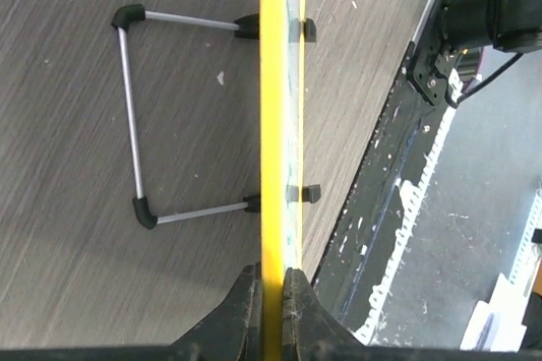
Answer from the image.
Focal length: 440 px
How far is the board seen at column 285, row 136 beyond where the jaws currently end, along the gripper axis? 0.013 m.
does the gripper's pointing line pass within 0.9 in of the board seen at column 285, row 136 No.
